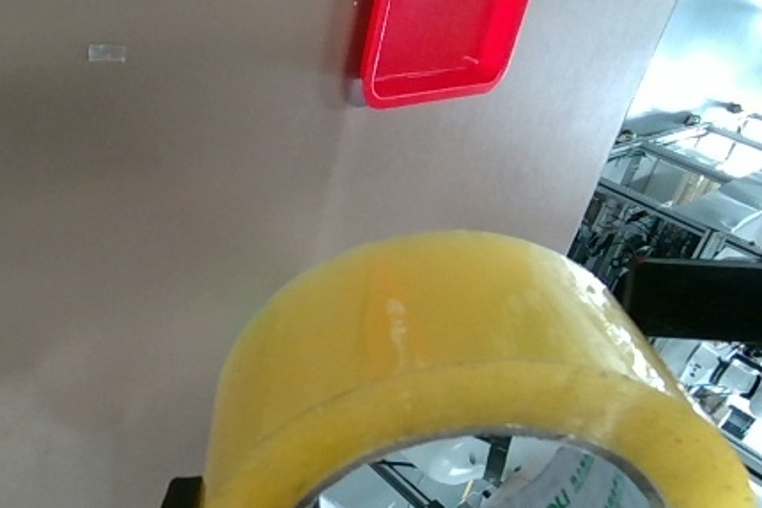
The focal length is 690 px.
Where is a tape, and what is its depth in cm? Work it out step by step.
Pixel: (417, 338)
Opposite edges: (208, 453), (732, 453)
Size in the image = 732 - 208 = 524 px
Actual size ~ 9.6 cm
Depth = focal length * actual size / size in the image = 690 * 9.6 / 524 = 12.6 cm
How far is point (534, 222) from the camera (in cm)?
126.2
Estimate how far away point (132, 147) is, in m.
0.600
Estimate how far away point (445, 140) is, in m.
0.929
